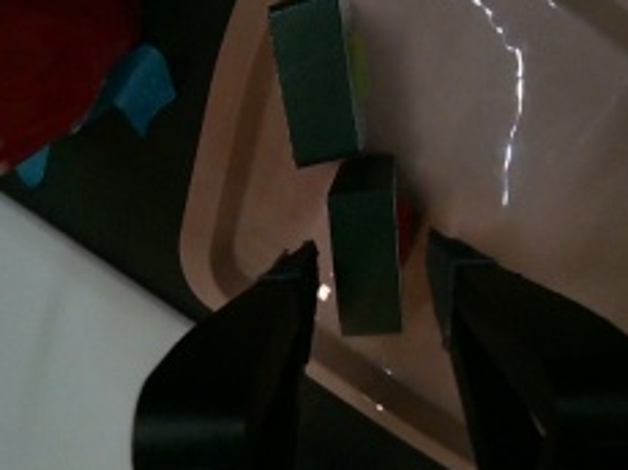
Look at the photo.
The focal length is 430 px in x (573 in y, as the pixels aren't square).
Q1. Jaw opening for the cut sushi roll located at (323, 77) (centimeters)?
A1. Approximately 2.1 centimetres.

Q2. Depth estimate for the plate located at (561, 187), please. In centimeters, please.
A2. About 15.5 centimetres.

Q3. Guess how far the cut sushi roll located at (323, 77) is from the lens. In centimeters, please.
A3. Maybe 12.6 centimetres.

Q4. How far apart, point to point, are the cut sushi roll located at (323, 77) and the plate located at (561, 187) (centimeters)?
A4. Around 9.2 centimetres.

